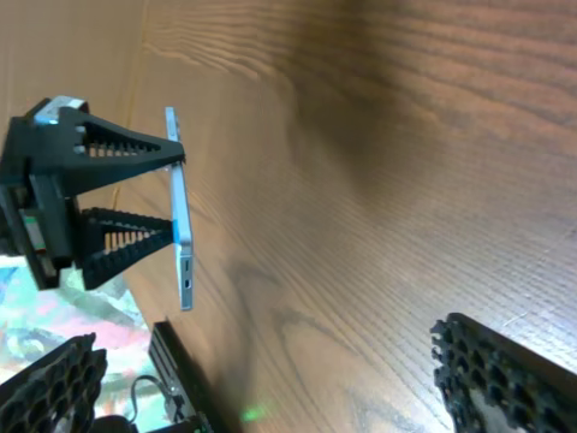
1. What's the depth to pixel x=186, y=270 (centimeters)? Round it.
22
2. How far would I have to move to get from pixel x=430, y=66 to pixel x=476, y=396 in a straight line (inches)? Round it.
9
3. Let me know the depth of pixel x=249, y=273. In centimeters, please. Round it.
42
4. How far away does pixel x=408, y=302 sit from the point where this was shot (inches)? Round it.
11
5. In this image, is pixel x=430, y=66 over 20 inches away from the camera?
Nope.
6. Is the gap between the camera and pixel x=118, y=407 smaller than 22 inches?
Nope.
